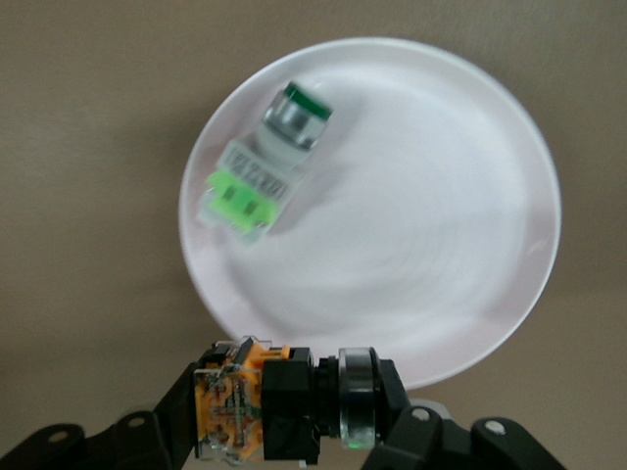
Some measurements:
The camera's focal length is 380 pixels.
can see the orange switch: yes
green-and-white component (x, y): x=261, y=162
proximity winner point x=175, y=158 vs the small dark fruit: small dark fruit not visible
